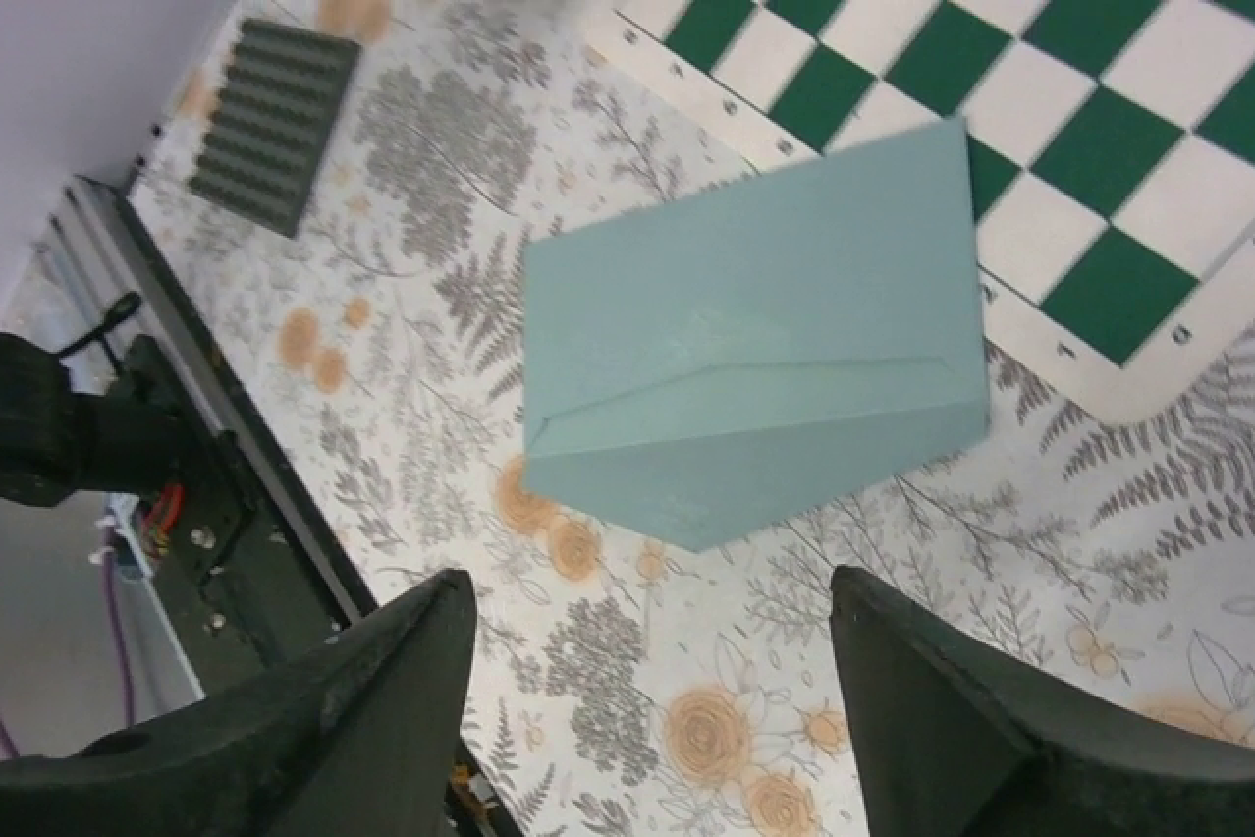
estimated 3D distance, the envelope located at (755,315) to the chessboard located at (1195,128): 6.6 inches
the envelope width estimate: 5.9 inches
